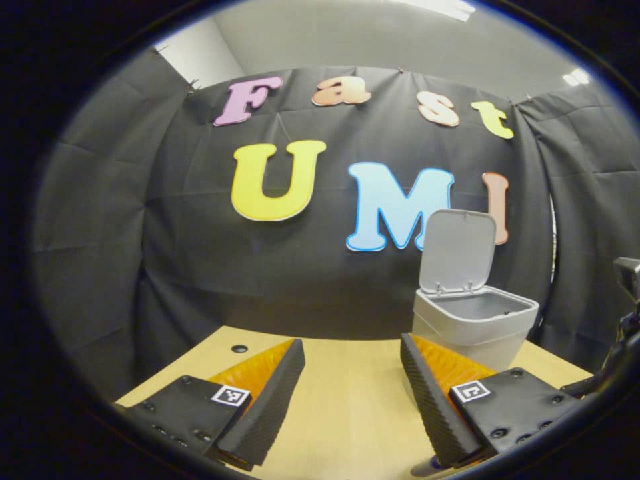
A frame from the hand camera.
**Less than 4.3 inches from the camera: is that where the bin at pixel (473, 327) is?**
no

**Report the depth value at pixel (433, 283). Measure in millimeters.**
about 444 millimeters

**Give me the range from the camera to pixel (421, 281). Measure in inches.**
about 17.5 inches

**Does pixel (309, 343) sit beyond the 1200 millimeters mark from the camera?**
no

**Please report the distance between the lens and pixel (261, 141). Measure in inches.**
about 29.5 inches

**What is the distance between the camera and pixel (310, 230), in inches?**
about 28.4 inches

